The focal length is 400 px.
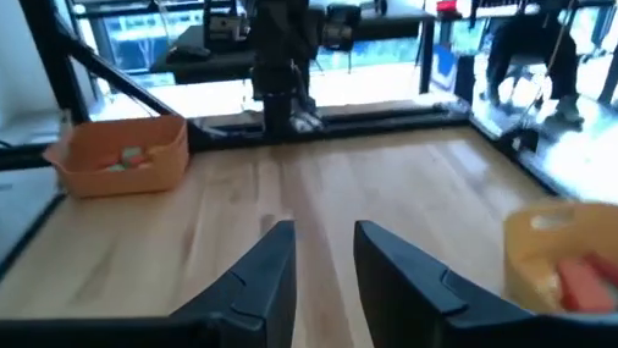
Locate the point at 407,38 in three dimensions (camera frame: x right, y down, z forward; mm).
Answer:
(261, -362, 1067)

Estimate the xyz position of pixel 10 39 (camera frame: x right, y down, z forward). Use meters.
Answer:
(-2.193, -0.985, 2.806)

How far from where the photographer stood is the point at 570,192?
54.3cm

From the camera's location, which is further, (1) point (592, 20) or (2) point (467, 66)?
(1) point (592, 20)

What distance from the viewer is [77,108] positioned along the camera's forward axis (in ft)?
2.198

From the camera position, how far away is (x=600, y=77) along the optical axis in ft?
10.428

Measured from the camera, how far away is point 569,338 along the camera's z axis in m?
0.037

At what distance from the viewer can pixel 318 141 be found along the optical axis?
29.77 inches

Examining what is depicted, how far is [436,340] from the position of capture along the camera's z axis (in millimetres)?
60

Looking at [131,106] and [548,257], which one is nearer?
[548,257]

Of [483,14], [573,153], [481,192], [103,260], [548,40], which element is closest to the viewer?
[103,260]

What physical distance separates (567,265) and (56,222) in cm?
64.4

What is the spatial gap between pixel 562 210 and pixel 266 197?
37.0 cm

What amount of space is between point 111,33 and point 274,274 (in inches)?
137.26

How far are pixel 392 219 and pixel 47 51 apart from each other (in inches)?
23.39

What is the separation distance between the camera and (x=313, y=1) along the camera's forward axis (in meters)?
0.439

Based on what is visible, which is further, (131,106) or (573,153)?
(573,153)

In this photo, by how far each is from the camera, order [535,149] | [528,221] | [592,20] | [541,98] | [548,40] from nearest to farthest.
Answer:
[528,221], [535,149], [548,40], [541,98], [592,20]

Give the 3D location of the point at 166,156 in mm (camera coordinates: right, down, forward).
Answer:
(-216, -26, 597)

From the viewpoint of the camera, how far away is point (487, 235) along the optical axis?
0.505m

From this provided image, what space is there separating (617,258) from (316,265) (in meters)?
0.307

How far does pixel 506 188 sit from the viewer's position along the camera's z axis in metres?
0.592

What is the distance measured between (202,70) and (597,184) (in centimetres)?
206.6
